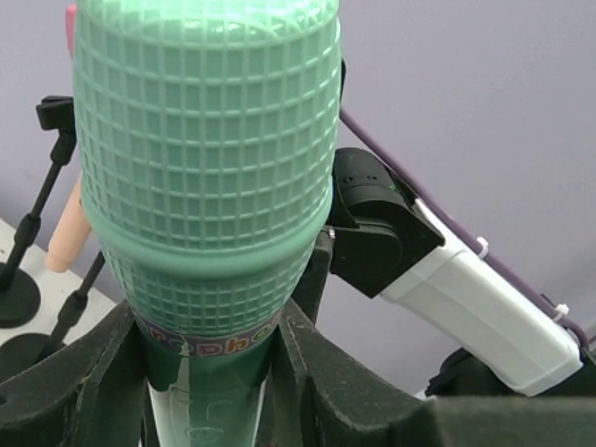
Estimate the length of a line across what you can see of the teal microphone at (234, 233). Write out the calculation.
Physical size ≈ 3.7 cm
Edges: (96, 233), (317, 233)
Size in pixels = 317 - 96 = 221 px
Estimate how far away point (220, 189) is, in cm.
7.4
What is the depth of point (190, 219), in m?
0.08
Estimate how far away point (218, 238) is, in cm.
7.9
